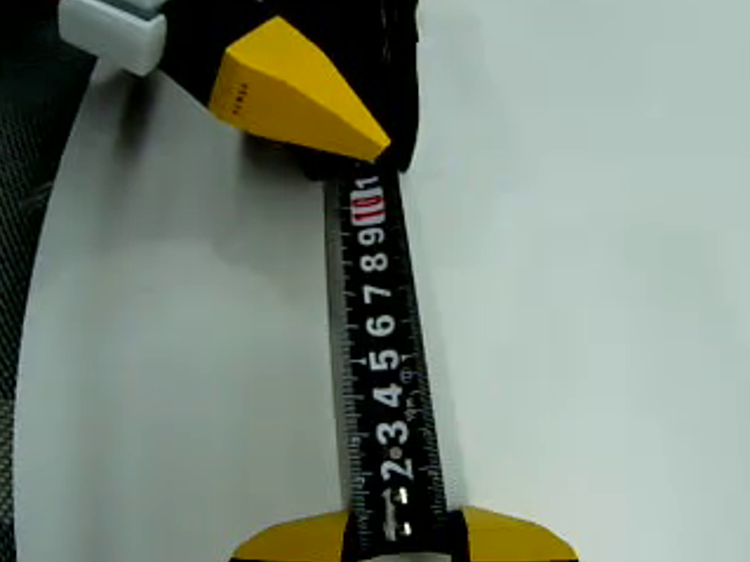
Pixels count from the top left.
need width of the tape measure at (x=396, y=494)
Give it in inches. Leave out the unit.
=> 0.9
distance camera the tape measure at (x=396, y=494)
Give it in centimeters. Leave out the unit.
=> 10.6
